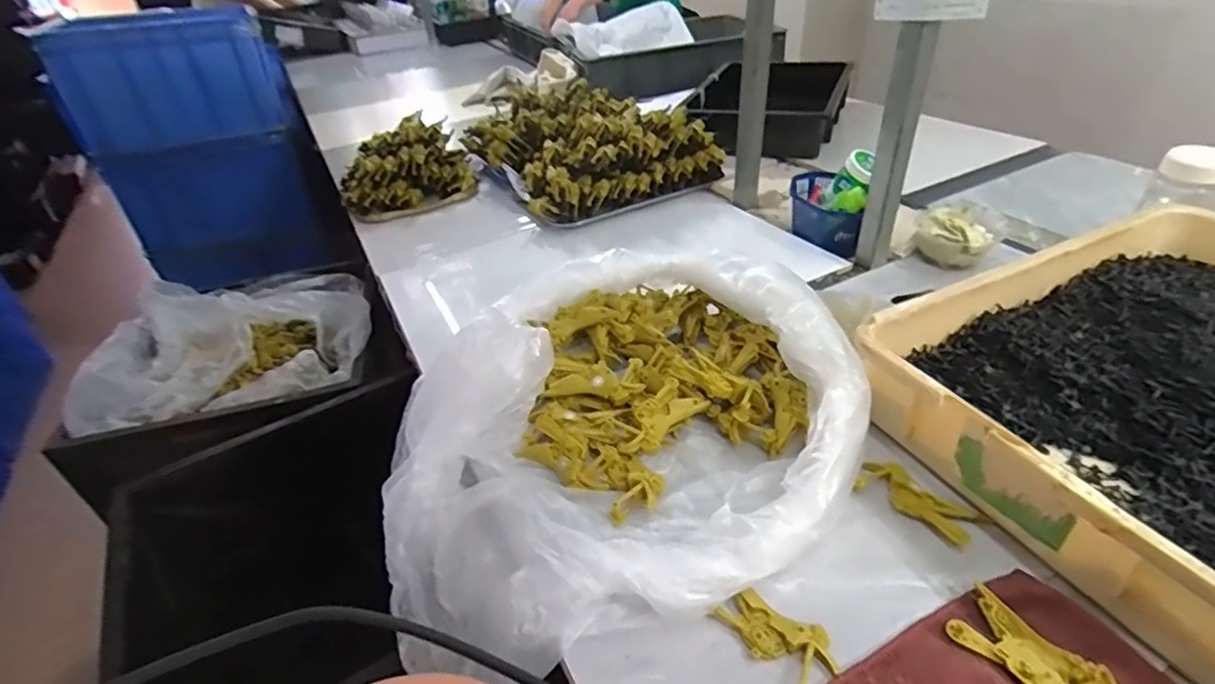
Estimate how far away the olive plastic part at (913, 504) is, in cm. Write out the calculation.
Endpoints: (858, 474), (969, 537)
Actual size ≈ 10.9 cm
Size in pixels = √((969 - 858)² + (537 - 474)²) = 128 px
Focal length ≈ 600 px
Distance = focal length × actual size / size in pixels = 600 × 10.9 / 128 = 51.1 cm
